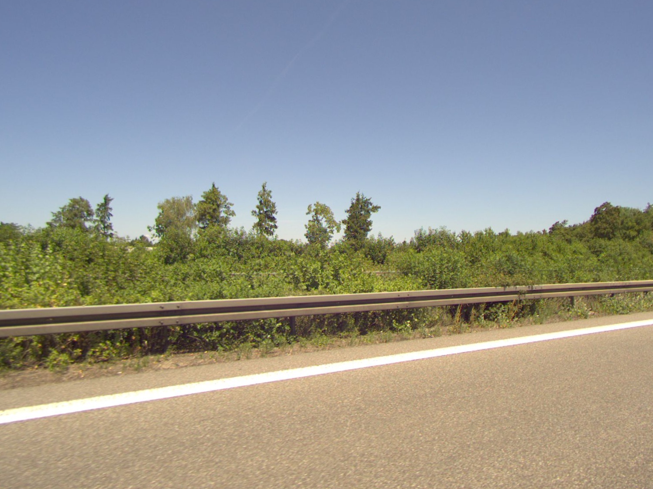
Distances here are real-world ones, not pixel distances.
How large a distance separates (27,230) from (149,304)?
2825cm

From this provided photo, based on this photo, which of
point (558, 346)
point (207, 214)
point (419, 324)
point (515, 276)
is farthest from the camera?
point (207, 214)

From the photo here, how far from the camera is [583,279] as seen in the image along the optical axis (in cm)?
1242

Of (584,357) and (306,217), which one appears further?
(306,217)

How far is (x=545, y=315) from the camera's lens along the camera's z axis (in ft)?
31.2

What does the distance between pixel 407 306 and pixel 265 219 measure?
5534 centimetres

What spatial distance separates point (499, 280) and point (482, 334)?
226 centimetres

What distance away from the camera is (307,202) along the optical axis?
206 ft

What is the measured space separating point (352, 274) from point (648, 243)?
3209 inches

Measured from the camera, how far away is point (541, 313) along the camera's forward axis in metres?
9.30

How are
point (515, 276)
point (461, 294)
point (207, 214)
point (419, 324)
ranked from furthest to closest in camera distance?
point (207, 214) → point (515, 276) → point (461, 294) → point (419, 324)

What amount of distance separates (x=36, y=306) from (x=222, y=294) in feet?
7.79

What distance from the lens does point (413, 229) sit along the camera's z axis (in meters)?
47.5

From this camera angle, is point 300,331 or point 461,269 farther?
point 461,269

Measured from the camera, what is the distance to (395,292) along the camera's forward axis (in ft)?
25.0

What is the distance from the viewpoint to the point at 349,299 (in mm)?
7191

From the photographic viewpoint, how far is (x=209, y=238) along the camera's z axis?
3415 cm

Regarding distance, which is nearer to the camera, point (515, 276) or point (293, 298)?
point (293, 298)

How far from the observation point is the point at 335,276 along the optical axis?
845cm

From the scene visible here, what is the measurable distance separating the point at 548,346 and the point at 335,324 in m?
3.33

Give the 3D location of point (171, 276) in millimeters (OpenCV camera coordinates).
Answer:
(-2511, 489, 6911)

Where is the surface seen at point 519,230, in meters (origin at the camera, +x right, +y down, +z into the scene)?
(22.48, -1.55, 50.59)

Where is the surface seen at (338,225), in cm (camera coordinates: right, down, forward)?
(177, -271, 6243)
